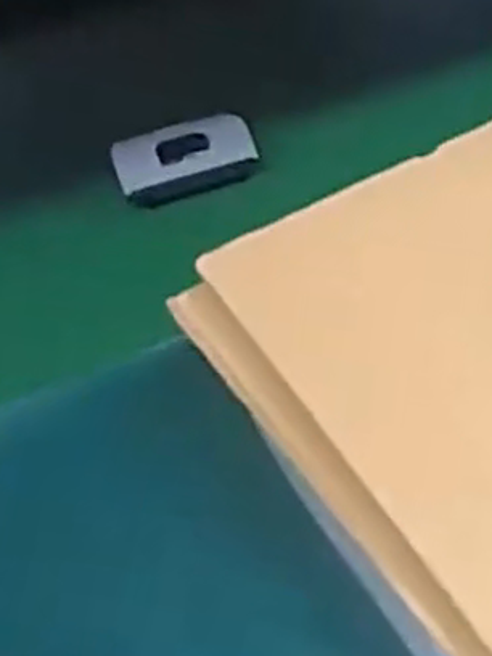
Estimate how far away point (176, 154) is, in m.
0.611
